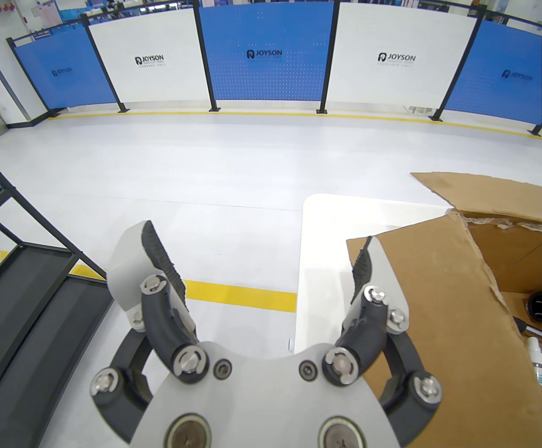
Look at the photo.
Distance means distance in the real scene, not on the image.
The direct distance between pixel (77, 89) and pixel (256, 258) works out to 3.89 meters.
Pixel (256, 258) is at a depth of 1.20 meters.
Between pixel (204, 136) and pixel (77, 89), the lens is nearest to pixel (204, 136).
The distance separating pixel (281, 177) and pixel (204, 136) is roughly 1.14 meters.
Pixel (194, 250) appears at a camera distance of 1.24 meters.
The depth of pixel (281, 177) is 1.71 meters.
The distance separating pixel (204, 87) and pixel (194, 250) is roughly 2.45 meters.
Comparing pixel (204, 87) and pixel (106, 170), the more distant object is pixel (204, 87).
